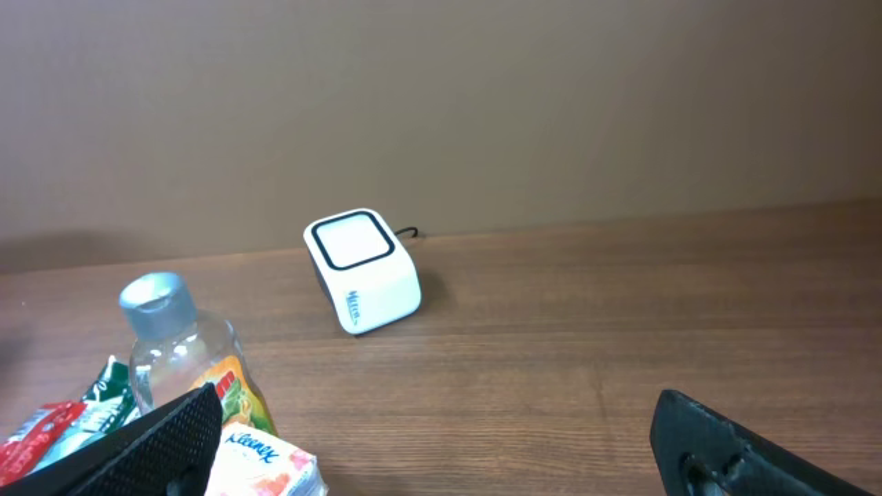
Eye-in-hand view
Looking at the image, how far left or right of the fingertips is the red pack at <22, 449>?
left: 29.0 centimetres
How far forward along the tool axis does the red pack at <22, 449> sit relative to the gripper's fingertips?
roughly 14.9 centimetres
